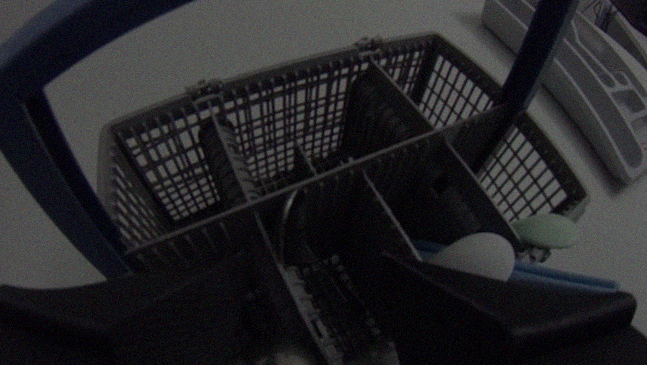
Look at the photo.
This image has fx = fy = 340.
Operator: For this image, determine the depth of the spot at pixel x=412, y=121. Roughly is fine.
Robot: About 7 inches.
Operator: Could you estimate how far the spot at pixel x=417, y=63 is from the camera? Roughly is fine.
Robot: Somewhere near 9 inches.
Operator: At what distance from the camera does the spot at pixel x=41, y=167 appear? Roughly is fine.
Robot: Close to 2 inches.
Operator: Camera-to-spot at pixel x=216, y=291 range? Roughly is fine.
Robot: Maybe 3 inches.
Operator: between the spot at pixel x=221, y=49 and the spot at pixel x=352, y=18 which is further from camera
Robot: The more distant is the spot at pixel x=352, y=18.
